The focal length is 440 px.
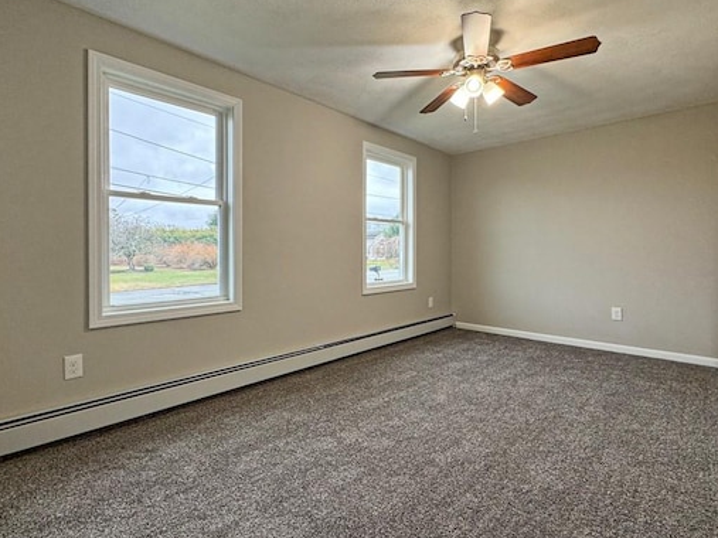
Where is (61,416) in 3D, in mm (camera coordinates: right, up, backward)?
(-1599, -792, -2368)

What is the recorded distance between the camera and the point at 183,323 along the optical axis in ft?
9.76

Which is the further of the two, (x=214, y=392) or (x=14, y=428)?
(x=214, y=392)

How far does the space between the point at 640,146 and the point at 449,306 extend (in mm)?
2733

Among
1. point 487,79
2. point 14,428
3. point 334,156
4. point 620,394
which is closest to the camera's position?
point 14,428

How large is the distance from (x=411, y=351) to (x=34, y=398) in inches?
123

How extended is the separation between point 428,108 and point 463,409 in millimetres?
2108

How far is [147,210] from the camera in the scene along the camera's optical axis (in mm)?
2839

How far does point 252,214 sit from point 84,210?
1192mm

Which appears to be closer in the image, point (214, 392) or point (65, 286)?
point (65, 286)

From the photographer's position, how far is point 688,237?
4103 millimetres

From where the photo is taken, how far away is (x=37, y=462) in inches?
85.2

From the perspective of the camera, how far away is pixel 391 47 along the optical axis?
9.21 ft

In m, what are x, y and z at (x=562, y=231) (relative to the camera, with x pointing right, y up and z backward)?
(2.22, 0.42, -4.88)

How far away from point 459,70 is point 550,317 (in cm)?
331

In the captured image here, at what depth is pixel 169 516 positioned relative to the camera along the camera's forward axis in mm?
1758

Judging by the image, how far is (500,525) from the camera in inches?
67.5

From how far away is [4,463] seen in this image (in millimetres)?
2142

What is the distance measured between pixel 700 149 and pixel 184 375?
4.73 meters

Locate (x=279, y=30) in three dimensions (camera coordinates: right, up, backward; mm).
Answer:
(-480, 1440, -2606)

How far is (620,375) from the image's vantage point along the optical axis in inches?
145

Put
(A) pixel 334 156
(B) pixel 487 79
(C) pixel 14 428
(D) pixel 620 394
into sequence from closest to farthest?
(C) pixel 14 428 → (B) pixel 487 79 → (D) pixel 620 394 → (A) pixel 334 156

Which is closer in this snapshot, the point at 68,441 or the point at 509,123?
the point at 68,441
